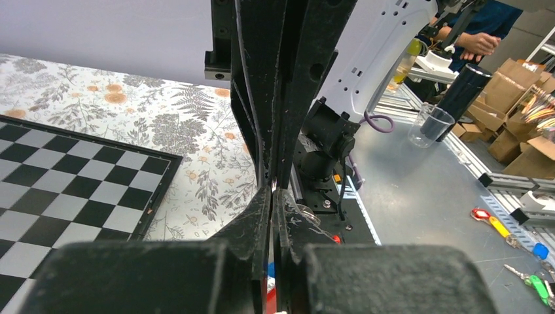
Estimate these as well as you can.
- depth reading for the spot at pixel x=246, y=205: 45.6 centimetres.
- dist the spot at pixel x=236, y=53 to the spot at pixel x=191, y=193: 33.2 centimetres.
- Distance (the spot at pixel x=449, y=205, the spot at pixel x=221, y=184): 47.8 centimetres.
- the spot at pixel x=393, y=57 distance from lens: 40.4 centimetres.
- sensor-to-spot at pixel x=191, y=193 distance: 44.4 centimetres.
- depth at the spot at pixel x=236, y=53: 15.4 centimetres.
